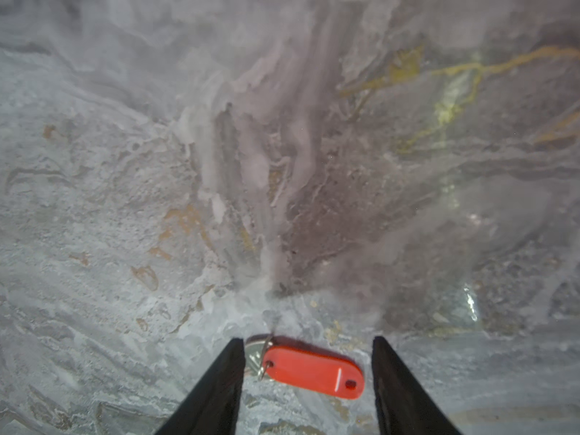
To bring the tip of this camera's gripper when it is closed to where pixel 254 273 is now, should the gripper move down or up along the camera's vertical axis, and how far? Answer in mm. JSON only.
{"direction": "up", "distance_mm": 25}

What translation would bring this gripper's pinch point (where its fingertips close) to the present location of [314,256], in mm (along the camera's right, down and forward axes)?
(5, -33, 5)

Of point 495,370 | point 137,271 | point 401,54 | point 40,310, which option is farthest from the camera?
point 40,310

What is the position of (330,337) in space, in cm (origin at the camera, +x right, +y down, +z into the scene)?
(1.9, 5.1, 11.2)

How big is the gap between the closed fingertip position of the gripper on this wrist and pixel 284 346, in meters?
0.028

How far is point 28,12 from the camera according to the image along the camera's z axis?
99 mm

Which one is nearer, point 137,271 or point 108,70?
point 108,70

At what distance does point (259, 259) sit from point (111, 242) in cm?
8.1

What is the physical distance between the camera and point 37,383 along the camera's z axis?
0.213 m

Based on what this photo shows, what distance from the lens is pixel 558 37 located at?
5.8cm

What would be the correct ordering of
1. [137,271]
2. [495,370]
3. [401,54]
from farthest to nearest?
[137,271], [495,370], [401,54]

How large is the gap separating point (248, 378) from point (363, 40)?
0.507 feet

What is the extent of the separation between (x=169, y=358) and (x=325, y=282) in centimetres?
11.2

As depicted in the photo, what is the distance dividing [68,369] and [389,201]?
0.248m

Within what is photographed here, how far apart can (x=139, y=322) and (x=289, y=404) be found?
9.5 centimetres

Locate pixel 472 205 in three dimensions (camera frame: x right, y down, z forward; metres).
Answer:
(0.060, -0.004, 0.076)

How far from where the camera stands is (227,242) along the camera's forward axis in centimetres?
11.0

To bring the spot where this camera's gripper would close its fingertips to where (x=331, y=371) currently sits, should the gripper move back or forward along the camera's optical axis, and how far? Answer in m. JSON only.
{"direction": "forward", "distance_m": 0.019}

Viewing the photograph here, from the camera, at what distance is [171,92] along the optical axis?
0.093m

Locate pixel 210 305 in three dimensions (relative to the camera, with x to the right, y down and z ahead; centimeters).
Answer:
(-3.9, 4.1, 12.7)

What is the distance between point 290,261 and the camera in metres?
0.104

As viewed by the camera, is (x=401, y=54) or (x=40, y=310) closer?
(x=401, y=54)

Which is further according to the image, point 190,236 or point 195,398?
point 190,236

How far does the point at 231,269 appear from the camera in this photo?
0.376ft

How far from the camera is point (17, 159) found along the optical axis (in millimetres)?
129

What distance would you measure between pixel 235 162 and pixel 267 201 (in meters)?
0.019

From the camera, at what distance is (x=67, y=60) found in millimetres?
102
